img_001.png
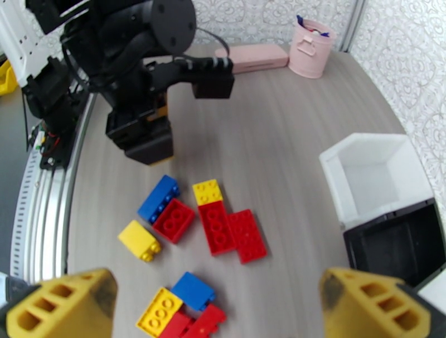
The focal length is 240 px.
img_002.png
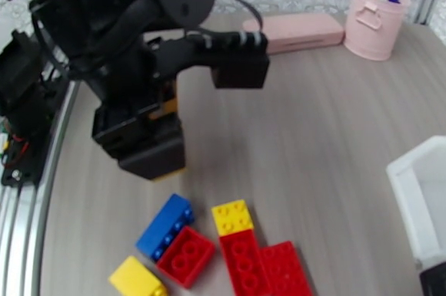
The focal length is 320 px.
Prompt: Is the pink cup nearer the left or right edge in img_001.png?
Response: right

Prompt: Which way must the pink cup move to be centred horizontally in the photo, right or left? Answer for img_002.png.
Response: left

